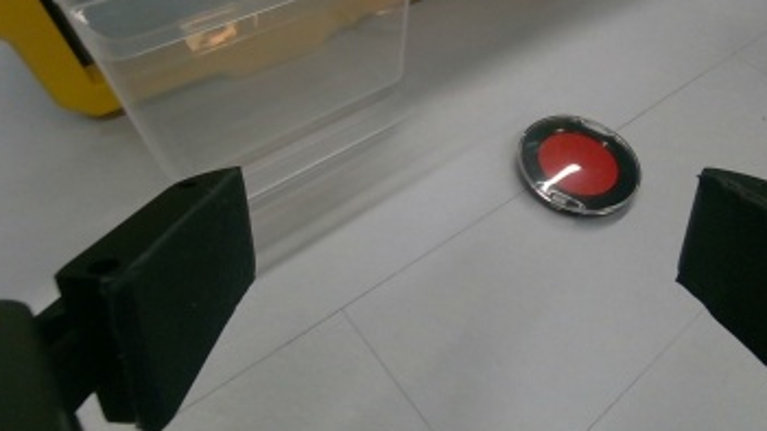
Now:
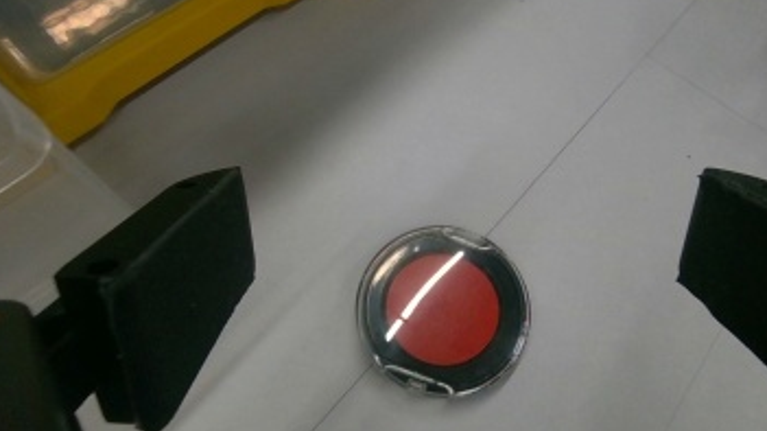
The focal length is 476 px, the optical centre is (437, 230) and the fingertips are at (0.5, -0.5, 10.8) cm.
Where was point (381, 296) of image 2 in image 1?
[535, 151]
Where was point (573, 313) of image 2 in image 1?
[671, 190]
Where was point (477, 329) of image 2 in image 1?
[603, 179]
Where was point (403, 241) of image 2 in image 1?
[551, 122]
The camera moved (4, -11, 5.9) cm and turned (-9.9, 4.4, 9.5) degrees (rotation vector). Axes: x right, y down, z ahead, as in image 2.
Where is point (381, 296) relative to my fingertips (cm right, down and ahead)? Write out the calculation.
Same point in image 1: (535, 151)
Lens distortion: small
Corrected for the turn = (535, 151) rotated by (9.9, -4.4, -9.5) degrees = (479, 52)
Parallax in y = 52 - 296 = -244 px
Pixels from centre = 52 - 230 = -178 px
Depth = (focal length · move down - pixels from centre · move ahead) / parallax = (476 · (-11) - (-178) · 5.9) / (-244) = (-5236 - (-1050.2)) / (-244) = -4185.8 / (-244) = 17.2 cm
Right of the camera = (x - centre x) · depth / focal length = (381 - 437) · 17.2 / 476 = -2.0 cm
Down from the camera = (y - centre y) · depth / focal length = (296 - 230) · 17.2 / 476 = 2.4 cm
Offset = (right, down, depth) - fingertips = (-2.0, 2.4, 17.2) - (0.5, -0.5, 10.8) = (-2.5, 2.9, 6.4) cm
Between the fingers? no
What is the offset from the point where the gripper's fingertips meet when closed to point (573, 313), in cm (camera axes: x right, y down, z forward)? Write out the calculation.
Same point in image 1: (671, 190)
Lens distortion: small
Corrected for the turn = (671, 190) rotated by (9.9, -4.4, -9.5) degrees = (618, 72)
Parallax in y = 72 - 313 = -241 px
Pixels from centre = 72 - 230 = -158 px
Depth = (focal length · move down - pixels from centre · move ahead) / parallax = (476 · (-11) - (-158) · 5.9) / (-241) = (-5236 - (-932.2)) / (-241) = -4303.8 / (-241) = 17.9 cm
Right of the camera = (x - centre x) · depth / focal length = (573 - 437) · 17.9 / 476 = 5.1 cm
Down from the camera = (y - centre y) · depth / focal length = (313 - 230) · 17.9 / 476 = 3.1 cm
Offset = (right, down, depth) - fingertips = (5.1, 3.1, 17.9) - (0.5, -0.5, 10.8) = (4.6, 3.6, 7.1) cm
Between the fingers? no
